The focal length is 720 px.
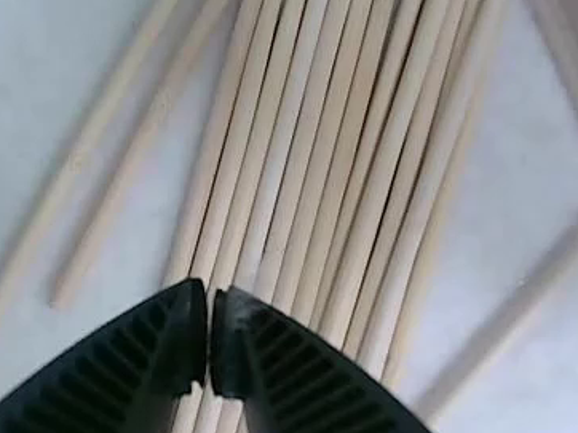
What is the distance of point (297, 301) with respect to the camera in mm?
203

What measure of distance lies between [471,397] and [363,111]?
8.8 centimetres

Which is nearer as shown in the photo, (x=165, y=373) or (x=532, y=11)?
(x=165, y=373)

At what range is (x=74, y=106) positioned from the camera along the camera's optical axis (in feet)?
0.622

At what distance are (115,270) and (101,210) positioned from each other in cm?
1.7

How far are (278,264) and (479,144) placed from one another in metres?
0.068

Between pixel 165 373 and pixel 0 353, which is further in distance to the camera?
pixel 0 353

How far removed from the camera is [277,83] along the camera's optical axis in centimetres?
19.9

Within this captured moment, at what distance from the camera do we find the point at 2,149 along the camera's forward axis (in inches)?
7.34

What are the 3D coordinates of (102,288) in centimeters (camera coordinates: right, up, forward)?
(-5.0, -1.9, 19.3)

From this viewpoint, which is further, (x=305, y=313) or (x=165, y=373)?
(x=305, y=313)

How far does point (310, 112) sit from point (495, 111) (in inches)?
2.15

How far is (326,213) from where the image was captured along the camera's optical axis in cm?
20.3

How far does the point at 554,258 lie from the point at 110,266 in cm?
12.8

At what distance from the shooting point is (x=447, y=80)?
0.690 ft

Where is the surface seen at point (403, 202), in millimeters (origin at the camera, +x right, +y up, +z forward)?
(32, 4, 208)

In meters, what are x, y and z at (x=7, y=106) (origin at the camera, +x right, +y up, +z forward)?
(-0.075, 0.029, 0.186)

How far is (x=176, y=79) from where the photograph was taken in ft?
0.634

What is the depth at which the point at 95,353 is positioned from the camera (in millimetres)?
109

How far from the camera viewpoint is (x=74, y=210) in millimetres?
191

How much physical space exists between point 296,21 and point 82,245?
0.085m
